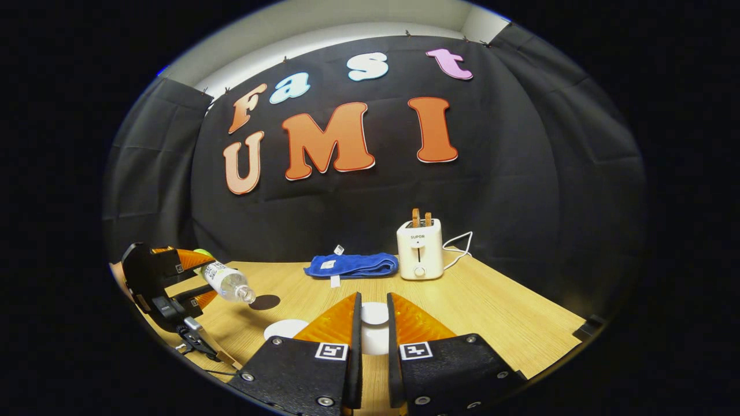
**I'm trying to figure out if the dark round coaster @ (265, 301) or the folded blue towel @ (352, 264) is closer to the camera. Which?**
the dark round coaster

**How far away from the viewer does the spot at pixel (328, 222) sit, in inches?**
roughly 26.2 inches

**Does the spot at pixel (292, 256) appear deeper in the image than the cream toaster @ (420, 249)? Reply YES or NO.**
YES

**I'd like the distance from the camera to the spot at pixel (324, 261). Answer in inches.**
roughly 24.8 inches

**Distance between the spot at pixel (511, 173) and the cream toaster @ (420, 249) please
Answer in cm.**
roughly 45.2 centimeters

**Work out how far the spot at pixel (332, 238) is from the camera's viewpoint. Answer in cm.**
roughly 67.6 centimeters

